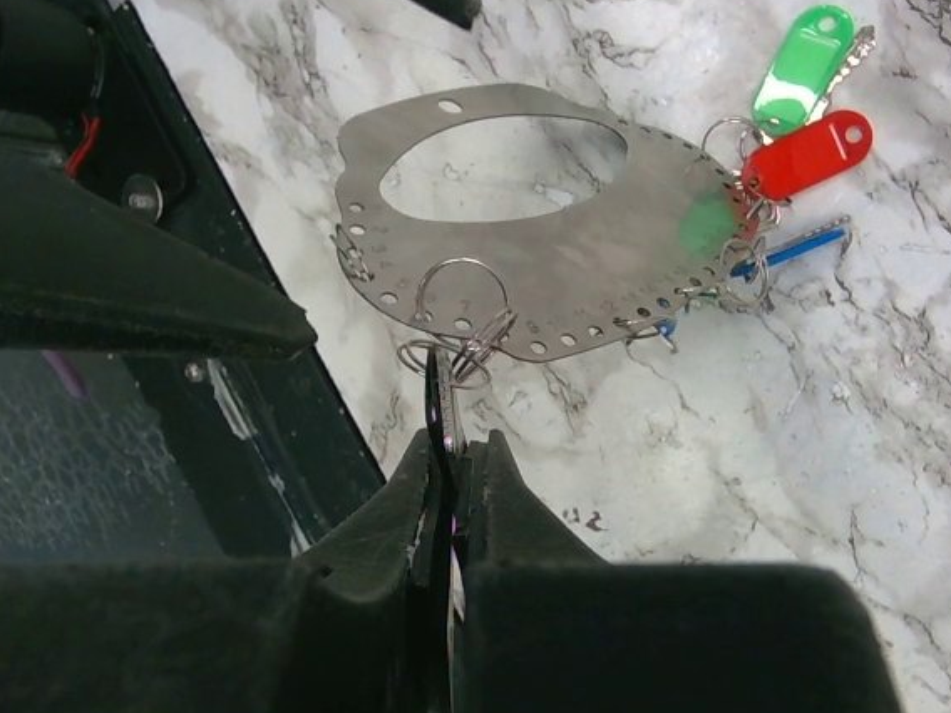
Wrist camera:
Query: Pushing the green key at [817, 42] from its right side in the image, would it travel toward the middle or the edge of the photo?
Options: the edge | the middle
Result: the middle
Query: If I add a logo on one half, which half keeps it off the red key at [829, 144], right or left?
Options: left | right
Result: left
